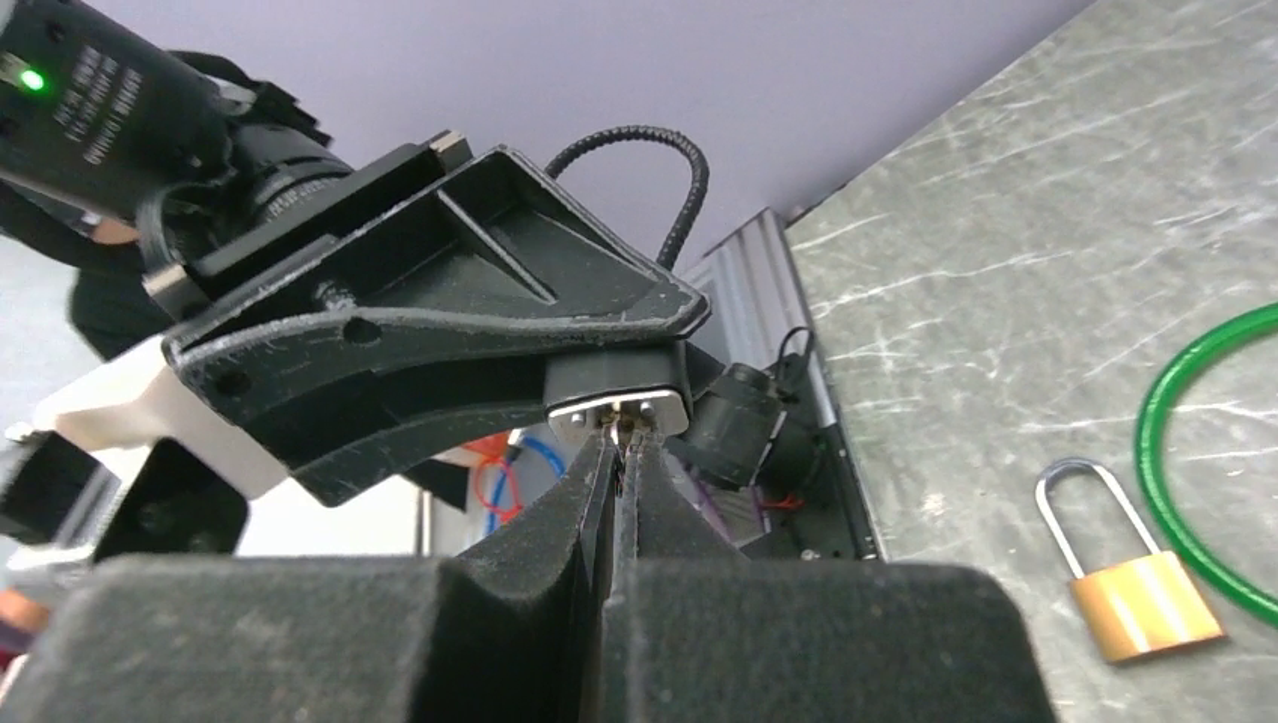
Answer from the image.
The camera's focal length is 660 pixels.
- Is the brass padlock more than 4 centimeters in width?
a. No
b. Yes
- b.
